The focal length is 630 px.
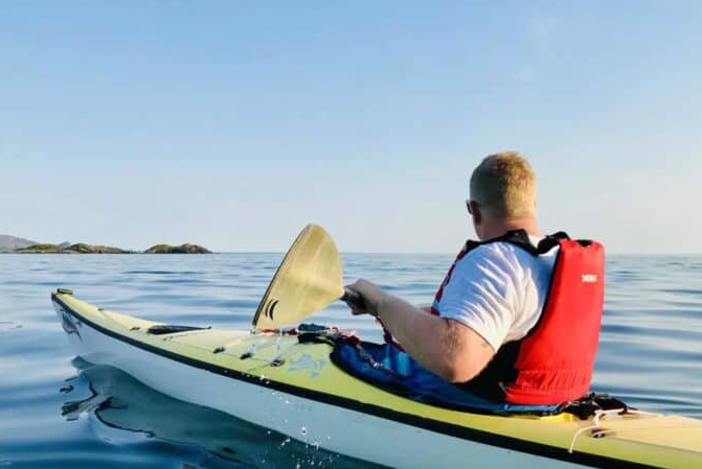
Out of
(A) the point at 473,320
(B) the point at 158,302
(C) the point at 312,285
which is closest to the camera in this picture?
(A) the point at 473,320

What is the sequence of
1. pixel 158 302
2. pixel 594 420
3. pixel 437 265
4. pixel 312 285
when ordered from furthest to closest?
pixel 437 265 > pixel 158 302 > pixel 312 285 > pixel 594 420

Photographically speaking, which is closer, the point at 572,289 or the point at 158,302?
the point at 572,289

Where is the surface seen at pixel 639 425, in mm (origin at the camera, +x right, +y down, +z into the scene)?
(1386, 919, 2961)

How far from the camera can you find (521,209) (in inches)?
109

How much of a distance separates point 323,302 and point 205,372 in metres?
1.42

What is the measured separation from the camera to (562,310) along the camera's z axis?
2.71 metres

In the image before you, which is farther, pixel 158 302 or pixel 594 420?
pixel 158 302

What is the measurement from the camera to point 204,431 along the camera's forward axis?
13.7 ft

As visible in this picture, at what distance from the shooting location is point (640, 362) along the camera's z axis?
21.8 ft

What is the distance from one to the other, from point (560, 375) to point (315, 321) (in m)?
7.78

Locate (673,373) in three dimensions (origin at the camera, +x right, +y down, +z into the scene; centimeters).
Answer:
(319, 138, 612)

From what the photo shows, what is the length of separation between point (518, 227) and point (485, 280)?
393mm

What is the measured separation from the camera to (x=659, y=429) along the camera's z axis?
2.90 meters

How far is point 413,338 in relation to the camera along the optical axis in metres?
2.58

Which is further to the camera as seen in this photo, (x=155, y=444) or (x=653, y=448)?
(x=155, y=444)

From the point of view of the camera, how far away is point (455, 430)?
302cm

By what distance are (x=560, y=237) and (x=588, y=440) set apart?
0.91 metres

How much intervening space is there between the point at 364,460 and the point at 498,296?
1481 millimetres

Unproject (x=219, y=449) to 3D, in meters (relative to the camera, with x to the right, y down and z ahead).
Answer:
(-0.82, 1.33, 3.87)

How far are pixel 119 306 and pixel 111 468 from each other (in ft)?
25.9

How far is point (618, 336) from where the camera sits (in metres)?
8.27

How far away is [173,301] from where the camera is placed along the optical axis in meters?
12.1
